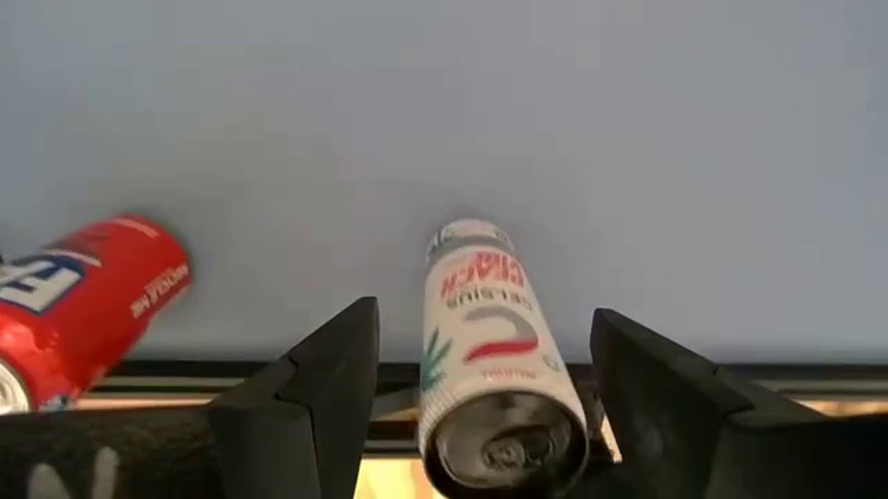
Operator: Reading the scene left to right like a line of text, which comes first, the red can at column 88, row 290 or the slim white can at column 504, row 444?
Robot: the red can
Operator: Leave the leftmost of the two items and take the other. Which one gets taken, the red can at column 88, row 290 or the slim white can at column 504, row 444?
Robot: the slim white can
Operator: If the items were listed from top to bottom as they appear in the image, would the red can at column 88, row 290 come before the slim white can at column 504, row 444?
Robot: yes
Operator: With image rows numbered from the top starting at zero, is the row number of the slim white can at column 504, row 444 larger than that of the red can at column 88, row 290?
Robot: yes
